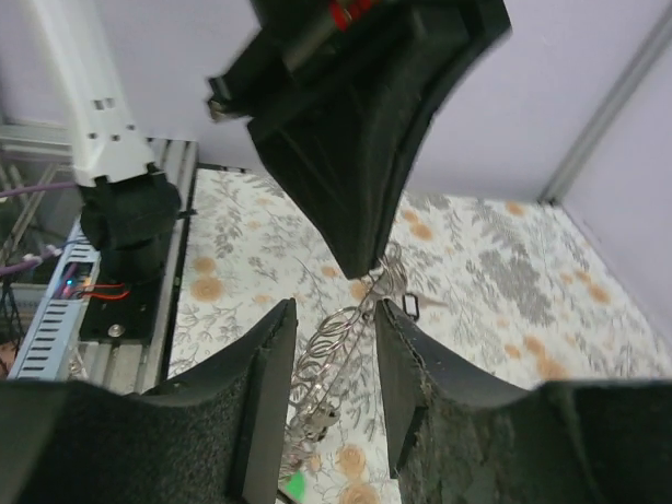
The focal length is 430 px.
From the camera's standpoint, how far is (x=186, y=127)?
2.350 ft

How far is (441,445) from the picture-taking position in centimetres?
6.1

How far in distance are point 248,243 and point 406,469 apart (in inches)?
20.52

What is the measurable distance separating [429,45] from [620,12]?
75.6 cm

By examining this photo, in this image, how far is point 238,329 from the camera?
488mm

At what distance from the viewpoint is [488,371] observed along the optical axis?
0.526 metres

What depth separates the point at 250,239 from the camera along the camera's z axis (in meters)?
0.598

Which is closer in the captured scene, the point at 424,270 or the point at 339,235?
the point at 339,235

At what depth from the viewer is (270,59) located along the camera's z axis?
14.8 cm

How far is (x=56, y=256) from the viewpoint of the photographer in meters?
0.505

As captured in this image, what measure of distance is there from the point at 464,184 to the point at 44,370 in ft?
2.490

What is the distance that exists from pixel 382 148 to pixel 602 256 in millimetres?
775

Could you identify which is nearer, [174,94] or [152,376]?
[152,376]

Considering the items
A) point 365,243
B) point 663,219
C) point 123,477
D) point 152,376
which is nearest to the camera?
point 123,477

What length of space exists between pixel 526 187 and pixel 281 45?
34.37 inches

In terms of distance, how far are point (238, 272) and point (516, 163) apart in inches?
23.89

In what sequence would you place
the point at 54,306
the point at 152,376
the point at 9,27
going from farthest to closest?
the point at 9,27 > the point at 54,306 > the point at 152,376

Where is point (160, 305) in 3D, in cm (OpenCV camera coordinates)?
(-19.9, 6.1, 48.6)

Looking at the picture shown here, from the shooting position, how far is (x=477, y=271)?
0.659m

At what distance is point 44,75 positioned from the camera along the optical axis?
62.2cm

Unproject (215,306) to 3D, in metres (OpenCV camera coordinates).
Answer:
(-0.142, 0.064, 0.504)

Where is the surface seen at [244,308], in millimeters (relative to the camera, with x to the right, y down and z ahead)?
(-109, 68, 512)
